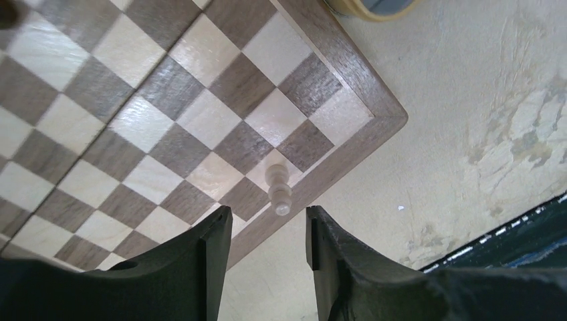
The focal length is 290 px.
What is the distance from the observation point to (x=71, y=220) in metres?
0.207

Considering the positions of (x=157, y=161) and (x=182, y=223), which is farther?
(x=182, y=223)

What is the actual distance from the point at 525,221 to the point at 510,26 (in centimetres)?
20.8

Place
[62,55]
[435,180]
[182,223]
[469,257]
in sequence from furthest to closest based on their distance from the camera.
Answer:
1. [469,257]
2. [435,180]
3. [182,223]
4. [62,55]

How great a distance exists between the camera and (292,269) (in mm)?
297

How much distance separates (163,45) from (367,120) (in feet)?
0.445

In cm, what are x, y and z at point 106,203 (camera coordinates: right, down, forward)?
(-13.0, 2.9, 20.4)

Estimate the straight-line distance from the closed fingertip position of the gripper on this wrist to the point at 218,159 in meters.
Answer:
0.070

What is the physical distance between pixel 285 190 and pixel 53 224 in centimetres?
17.2

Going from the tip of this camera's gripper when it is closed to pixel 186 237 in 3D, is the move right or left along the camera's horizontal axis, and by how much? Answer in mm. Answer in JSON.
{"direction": "left", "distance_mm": 27}

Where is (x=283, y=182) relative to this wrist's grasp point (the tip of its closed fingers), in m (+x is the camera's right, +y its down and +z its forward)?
(0.005, -0.012, 0.055)

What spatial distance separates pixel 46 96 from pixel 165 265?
159 millimetres

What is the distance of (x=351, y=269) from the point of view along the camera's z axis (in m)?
0.070

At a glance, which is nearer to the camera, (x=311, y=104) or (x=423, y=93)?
(x=311, y=104)

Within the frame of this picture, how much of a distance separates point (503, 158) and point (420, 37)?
14.8cm

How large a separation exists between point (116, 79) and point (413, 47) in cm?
19.6

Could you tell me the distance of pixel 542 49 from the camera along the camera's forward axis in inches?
8.51

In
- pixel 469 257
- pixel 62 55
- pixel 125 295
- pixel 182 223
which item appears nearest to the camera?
pixel 125 295

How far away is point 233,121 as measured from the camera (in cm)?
18.7

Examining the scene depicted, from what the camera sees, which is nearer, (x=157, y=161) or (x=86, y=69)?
(x=86, y=69)

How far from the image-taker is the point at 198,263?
0.295 feet

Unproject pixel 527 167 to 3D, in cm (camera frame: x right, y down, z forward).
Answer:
(22.9, 0.4, 27.1)

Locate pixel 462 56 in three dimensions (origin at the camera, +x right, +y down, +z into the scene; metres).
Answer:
(0.130, -0.079, 0.211)

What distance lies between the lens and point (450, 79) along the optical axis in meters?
0.219

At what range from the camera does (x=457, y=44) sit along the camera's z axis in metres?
0.207

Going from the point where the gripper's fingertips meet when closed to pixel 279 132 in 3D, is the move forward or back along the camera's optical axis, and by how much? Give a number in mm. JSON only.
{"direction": "forward", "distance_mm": 47}

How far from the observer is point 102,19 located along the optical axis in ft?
0.496
